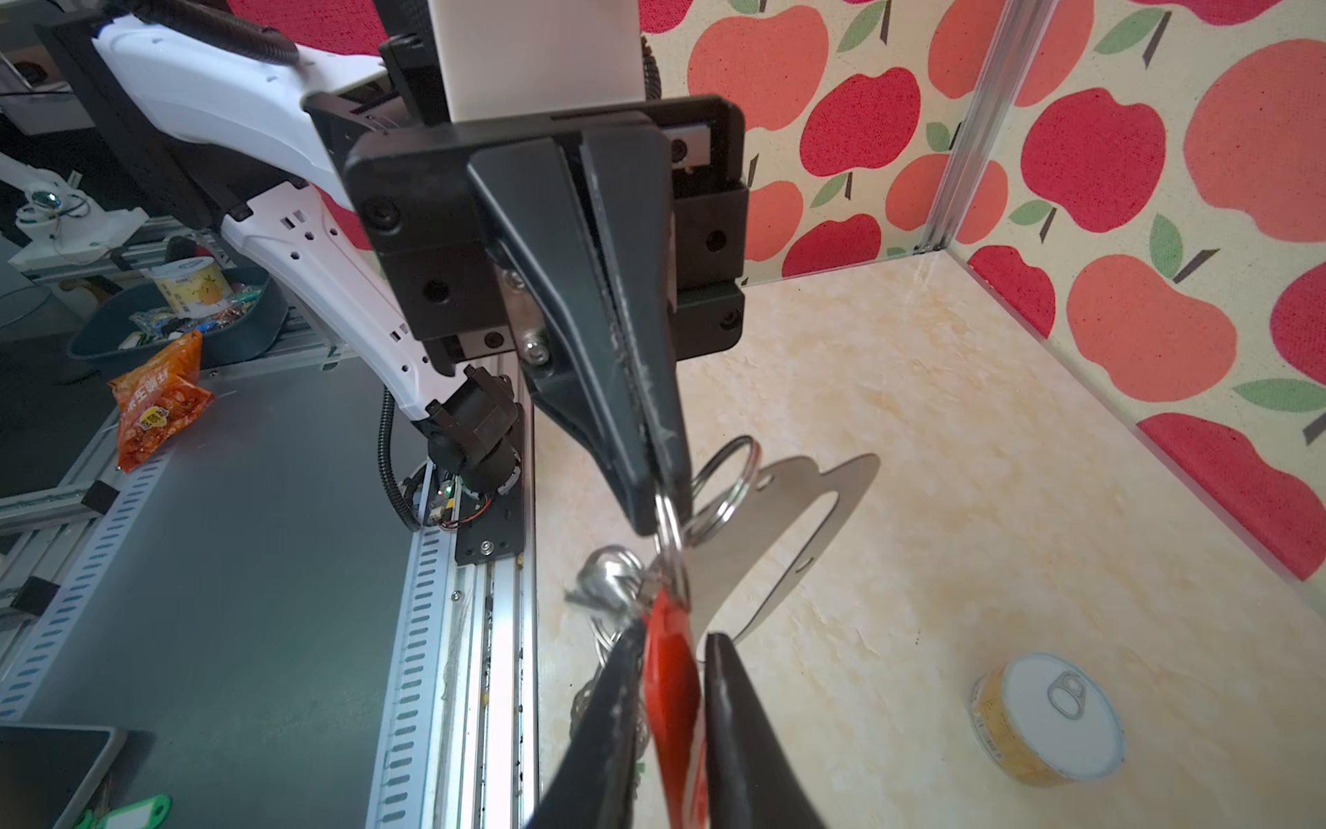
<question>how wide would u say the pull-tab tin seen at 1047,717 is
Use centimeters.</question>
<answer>9.3cm</answer>
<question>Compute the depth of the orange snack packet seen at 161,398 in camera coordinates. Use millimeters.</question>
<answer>589mm</answer>
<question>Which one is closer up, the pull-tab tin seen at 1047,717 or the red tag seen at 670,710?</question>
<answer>the red tag</answer>
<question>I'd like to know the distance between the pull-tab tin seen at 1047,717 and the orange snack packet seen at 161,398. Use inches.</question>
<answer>38.4in</answer>
